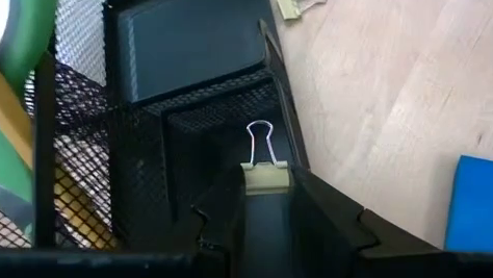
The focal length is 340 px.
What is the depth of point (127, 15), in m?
0.22
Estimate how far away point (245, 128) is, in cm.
16.7
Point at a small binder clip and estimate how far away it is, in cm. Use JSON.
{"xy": [289, 2], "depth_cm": 18.0}
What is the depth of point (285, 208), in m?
0.15
